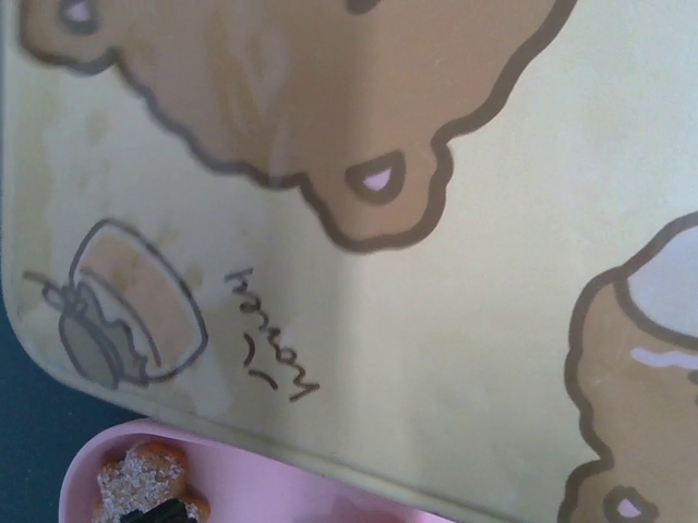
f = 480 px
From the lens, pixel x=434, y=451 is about seventy millimetres away.
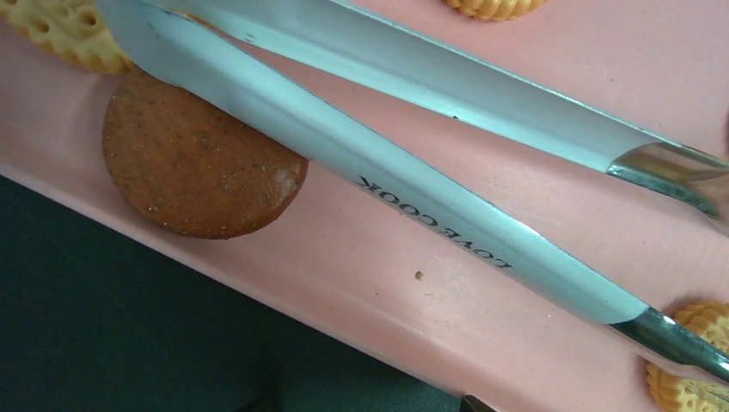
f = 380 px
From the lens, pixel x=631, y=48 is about one hundred eighteen millimetres away.
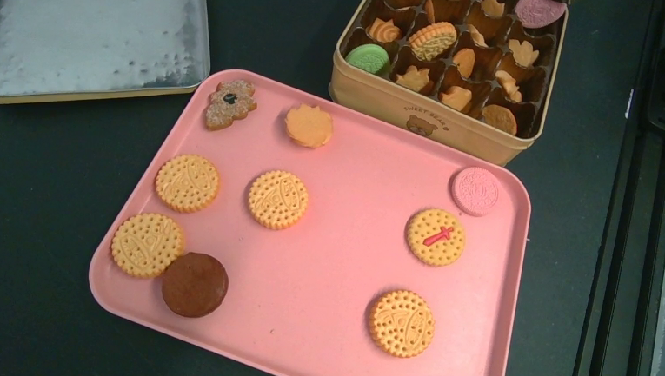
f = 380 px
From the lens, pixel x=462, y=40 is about three hundred thirty-five millimetres away.
